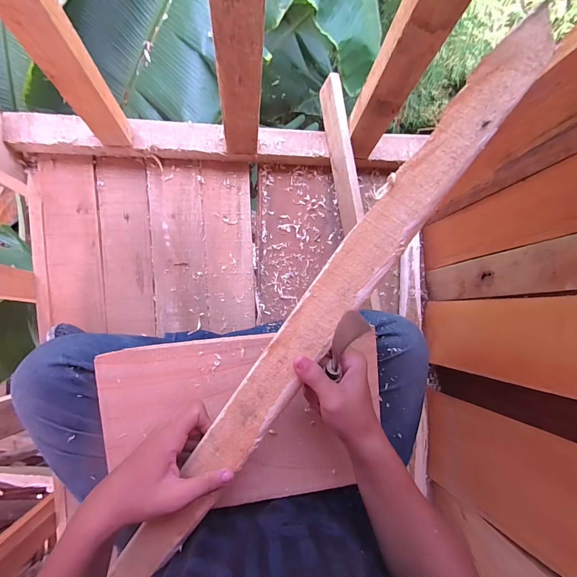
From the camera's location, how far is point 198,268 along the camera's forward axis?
24.18 inches

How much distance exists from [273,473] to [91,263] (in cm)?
47.0

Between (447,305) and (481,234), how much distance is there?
0.14 metres

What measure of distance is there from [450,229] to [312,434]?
417 millimetres

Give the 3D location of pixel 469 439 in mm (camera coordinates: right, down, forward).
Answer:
(294, 248, 507)

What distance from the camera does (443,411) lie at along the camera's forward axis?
57.8cm

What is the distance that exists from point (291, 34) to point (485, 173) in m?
1.79

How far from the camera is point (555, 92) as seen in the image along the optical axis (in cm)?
38.9

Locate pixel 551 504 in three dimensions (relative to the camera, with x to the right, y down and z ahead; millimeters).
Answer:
(321, 265, 370)

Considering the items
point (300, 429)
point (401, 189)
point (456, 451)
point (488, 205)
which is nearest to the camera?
point (401, 189)

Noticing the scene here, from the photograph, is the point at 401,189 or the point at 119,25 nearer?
the point at 401,189

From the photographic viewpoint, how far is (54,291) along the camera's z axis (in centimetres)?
57.7

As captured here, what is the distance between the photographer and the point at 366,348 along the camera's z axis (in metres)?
0.40

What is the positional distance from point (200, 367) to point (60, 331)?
0.907ft

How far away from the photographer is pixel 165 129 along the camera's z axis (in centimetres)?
58.5

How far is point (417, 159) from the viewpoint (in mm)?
289

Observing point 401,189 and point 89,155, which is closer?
point 401,189

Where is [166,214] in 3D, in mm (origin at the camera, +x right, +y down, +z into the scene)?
(-217, -126, 612)

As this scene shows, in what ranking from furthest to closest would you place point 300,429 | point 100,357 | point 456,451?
point 456,451 > point 300,429 > point 100,357

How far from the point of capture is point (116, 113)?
0.51m

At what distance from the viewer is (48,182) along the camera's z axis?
1.945 feet

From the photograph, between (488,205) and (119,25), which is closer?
(488,205)

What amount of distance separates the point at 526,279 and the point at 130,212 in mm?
625
